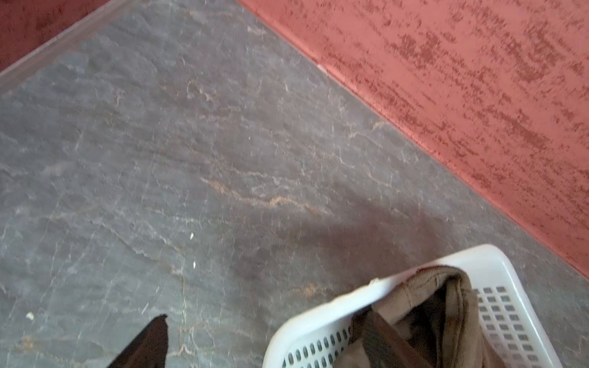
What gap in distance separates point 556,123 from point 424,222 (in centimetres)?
24.7

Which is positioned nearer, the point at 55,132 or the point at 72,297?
the point at 72,297

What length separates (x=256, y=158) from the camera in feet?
1.159

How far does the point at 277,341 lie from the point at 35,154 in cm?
28.5

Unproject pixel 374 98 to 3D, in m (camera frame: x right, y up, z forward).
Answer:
(0.155, 0.160, 0.530)

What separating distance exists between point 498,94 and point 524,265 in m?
0.336

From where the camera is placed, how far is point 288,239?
0.335 meters

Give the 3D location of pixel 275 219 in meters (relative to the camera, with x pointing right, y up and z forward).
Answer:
(-0.027, -0.043, 0.335)

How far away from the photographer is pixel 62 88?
0.261 meters

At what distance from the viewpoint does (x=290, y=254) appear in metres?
0.329

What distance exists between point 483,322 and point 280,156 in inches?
13.65

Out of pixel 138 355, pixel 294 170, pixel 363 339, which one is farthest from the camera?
pixel 294 170

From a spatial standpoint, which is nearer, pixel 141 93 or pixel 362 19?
pixel 141 93

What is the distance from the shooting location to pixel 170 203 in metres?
0.278

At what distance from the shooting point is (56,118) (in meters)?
0.249

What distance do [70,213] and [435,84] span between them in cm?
55.6

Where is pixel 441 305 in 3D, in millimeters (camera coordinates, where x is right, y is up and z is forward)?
(135, -106, 258)

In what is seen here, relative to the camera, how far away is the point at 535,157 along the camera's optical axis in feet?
1.692

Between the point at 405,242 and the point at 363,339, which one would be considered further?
the point at 405,242

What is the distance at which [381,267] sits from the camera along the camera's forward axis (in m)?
0.394

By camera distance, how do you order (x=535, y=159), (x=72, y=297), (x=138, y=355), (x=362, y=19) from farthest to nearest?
(x=535, y=159)
(x=362, y=19)
(x=72, y=297)
(x=138, y=355)

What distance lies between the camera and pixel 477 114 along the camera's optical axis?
49.0 centimetres

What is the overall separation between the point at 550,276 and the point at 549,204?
143 millimetres
